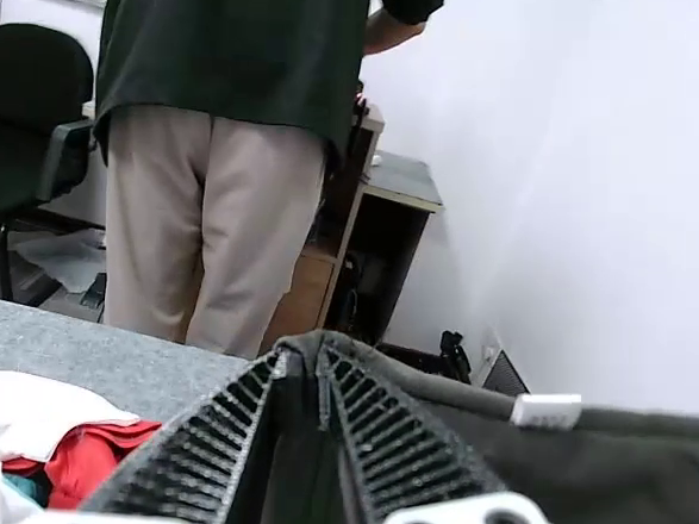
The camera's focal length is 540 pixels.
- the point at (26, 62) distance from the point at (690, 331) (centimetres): 188.8
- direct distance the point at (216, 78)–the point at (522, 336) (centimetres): 106.1
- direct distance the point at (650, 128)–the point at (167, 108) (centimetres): 90.1
